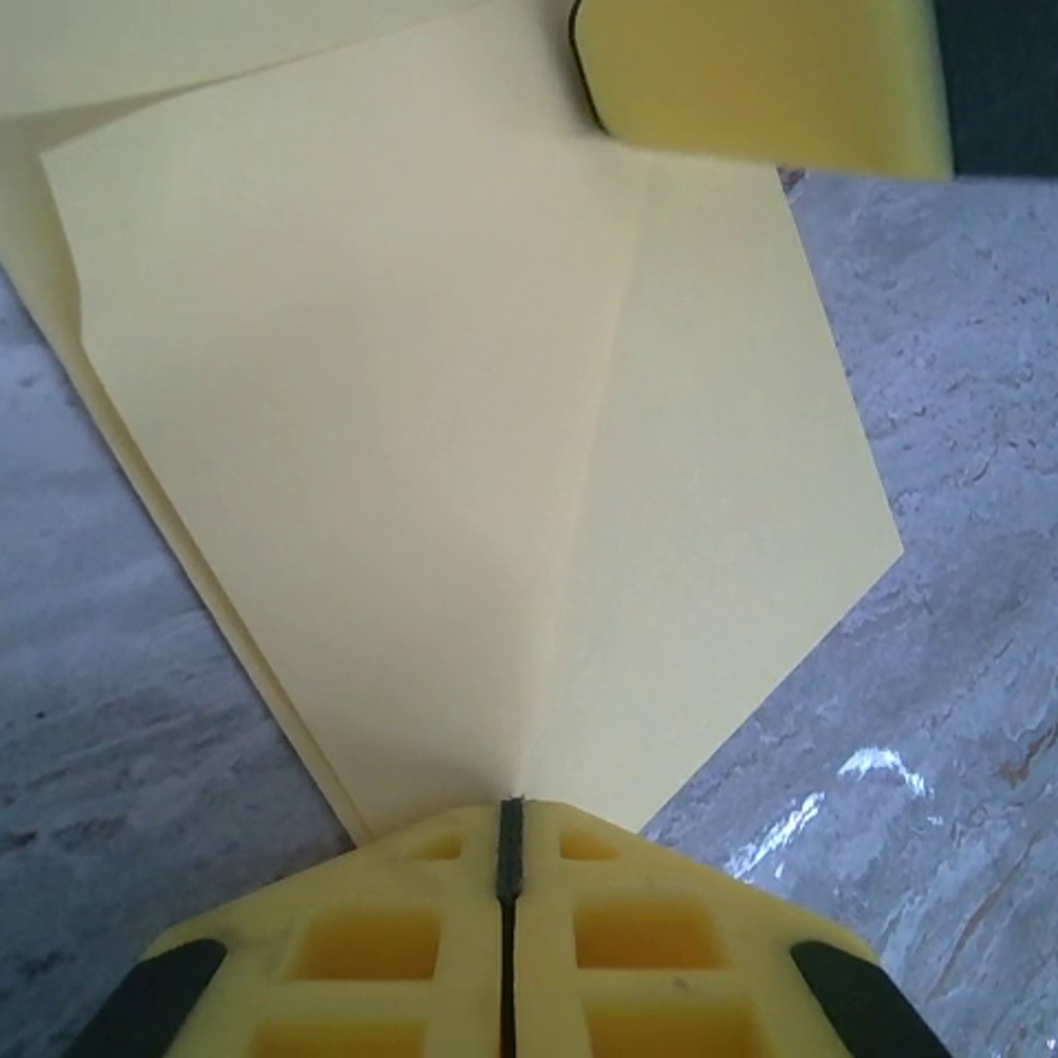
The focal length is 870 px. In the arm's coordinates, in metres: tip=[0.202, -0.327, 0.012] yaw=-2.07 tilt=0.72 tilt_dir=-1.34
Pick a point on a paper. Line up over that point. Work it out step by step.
Paper: at (466, 384)
Spot straight below the gripper: (490, 847)
Error right in the image ≈ -0.004 m
Error up in the image ≈ 0.051 m
Image right, in the arm's axes = (cos(yaw), sin(yaw)) = (cos(-2.07), sin(-2.07)) = (-0.479, -0.878)
Image up, in the arm's axes = (-sin(yaw), cos(yaw)) = (0.878, -0.479)
Move = error right × image right + error up × image up = -0.004 × (-0.479, -0.878) + 0.051 × (0.878, -0.479) = (0.047, -0.021) m
New position = tip + move = (0.202, -0.327) + (0.047, -0.021) = (0.249, -0.348) m
Length of the move = √(0.047² + (-0.021)²) = 0.051 m
Lined up already (within 0.02 m)? 0.051 ≥ 0.02, so no
